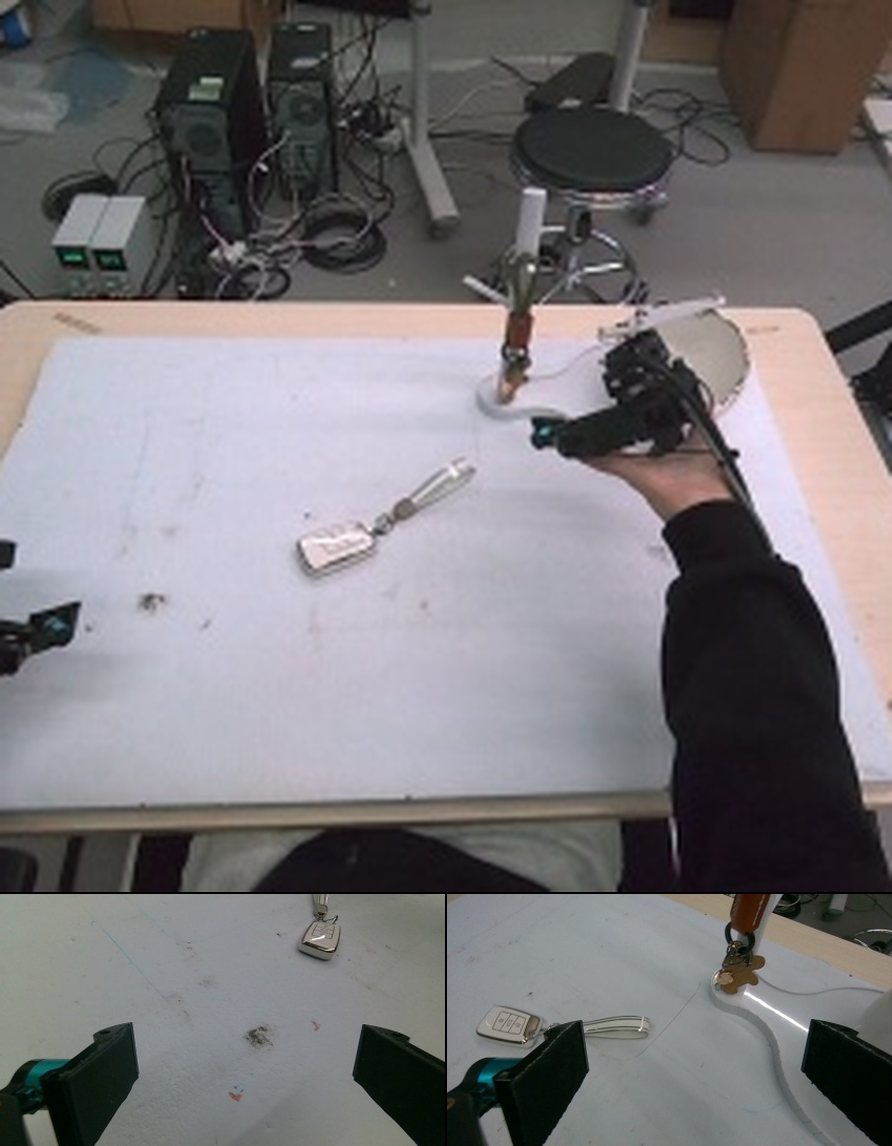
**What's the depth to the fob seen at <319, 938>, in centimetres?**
about 26.1 cm

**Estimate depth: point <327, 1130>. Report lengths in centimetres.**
about 15.2 cm

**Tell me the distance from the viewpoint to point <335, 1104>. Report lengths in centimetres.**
about 16.3 cm

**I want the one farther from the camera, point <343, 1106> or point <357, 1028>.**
point <357, 1028>

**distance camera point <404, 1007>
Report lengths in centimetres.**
about 23.2 cm

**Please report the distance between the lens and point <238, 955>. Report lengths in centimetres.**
about 25.2 cm

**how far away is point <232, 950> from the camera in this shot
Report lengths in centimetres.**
about 25.6 cm

